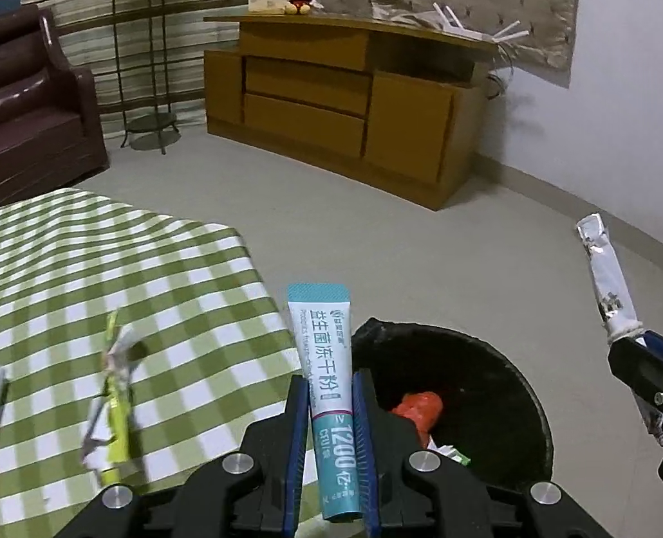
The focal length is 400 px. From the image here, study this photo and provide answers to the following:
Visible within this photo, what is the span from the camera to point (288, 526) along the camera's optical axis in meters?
0.06

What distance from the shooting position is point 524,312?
41.54 inches

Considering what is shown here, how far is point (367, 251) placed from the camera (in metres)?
1.22

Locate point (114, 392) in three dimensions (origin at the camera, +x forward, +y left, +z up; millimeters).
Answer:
(156, 100, -56)

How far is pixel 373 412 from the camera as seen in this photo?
96 mm

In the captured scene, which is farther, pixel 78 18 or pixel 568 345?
pixel 78 18

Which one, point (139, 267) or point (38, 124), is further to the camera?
point (38, 124)

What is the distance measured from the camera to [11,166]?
1.18 meters

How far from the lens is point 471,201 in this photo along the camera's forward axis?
1.54 m

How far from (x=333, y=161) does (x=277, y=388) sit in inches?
58.62

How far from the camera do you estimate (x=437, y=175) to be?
1340mm

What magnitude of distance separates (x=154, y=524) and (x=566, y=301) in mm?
1312

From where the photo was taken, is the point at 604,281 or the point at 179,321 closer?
the point at 604,281

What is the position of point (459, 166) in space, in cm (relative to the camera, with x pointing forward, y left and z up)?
(146.3, -49.8, 40.4)

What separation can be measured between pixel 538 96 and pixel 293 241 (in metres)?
1.17

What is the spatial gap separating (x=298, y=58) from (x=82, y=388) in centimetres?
148.3

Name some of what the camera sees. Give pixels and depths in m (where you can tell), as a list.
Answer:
- green checked tablecloth (2, 276): 0.241 m
- plant stand (141, 51): 1.606 m
- wooden sideboard (356, 102): 1.362 m
- crumpled yellow-green wrapper (113, 404): 0.150 m
- black wicker trash bin (530, 411): 0.301 m
- orange scrap (418, 411)

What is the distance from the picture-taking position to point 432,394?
360mm
